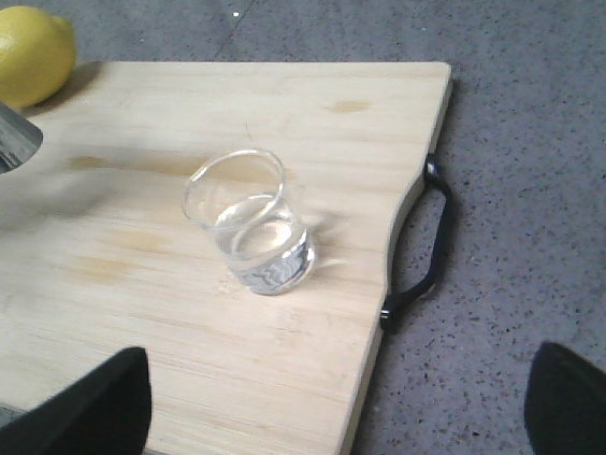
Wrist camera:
Choose right or left: where are the gripper jaws relative to the lemon at pixel [37, 40] in the photo?
(1) left
(2) right
(2)
Along the horizontal axis, does the black handle at pixel [394, 303] sit right of the gripper?
(1) No
(2) Yes
(2)
From the camera's point of view, does the black handle at pixel [394, 303] need to move closer or farther to get to the lemon at pixel [37, 40]?
(1) farther
(2) closer
(1)
If you start at the black handle at pixel [394, 303] and move toward the lemon at pixel [37, 40] in the picture, do you go down or up?
(1) up
(2) down
(1)
